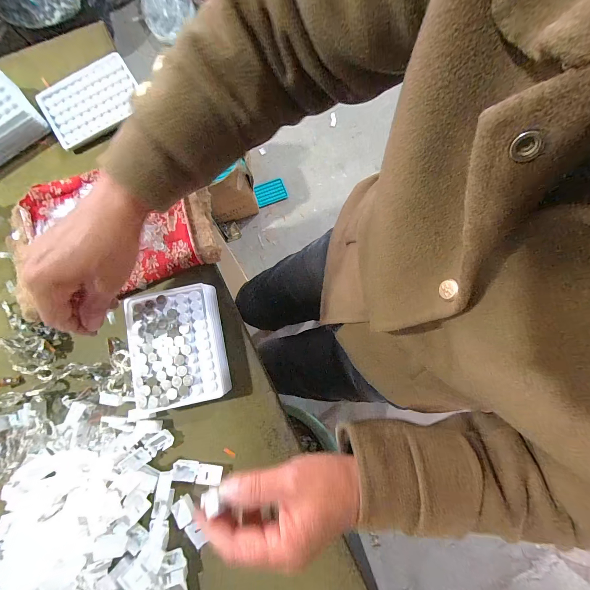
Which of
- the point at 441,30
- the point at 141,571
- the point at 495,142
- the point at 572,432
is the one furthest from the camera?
the point at 141,571

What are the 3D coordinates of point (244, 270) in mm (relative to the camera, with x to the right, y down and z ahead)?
(-190, -92, 1032)

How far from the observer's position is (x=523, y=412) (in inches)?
7.41

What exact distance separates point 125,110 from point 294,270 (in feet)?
1.202

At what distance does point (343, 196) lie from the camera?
1.123 m

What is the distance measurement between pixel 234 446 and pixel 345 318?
215 millimetres

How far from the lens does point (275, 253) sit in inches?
42.50

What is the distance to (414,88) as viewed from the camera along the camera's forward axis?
154 mm

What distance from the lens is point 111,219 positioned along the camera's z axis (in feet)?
0.694

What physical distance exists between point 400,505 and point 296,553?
8.8cm

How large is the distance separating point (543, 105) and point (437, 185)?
78mm

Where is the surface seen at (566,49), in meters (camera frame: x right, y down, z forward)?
(0.089, -0.080, 0.090)

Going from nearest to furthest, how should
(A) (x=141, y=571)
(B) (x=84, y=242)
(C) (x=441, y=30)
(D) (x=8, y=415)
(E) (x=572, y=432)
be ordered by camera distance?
(C) (x=441, y=30) < (E) (x=572, y=432) < (B) (x=84, y=242) < (A) (x=141, y=571) < (D) (x=8, y=415)

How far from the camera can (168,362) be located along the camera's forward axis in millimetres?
301

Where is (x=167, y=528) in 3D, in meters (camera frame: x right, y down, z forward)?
(-0.137, 0.251, 0.296)

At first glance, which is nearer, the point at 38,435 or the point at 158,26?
the point at 38,435

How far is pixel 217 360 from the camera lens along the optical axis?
0.312 meters

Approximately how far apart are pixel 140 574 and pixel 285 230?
1001 mm

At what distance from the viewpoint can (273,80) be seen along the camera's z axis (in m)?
0.226

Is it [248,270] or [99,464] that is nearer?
[99,464]

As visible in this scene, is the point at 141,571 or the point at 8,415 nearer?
the point at 141,571

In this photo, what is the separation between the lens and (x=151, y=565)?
0.280 meters

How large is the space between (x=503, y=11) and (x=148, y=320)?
0.355m
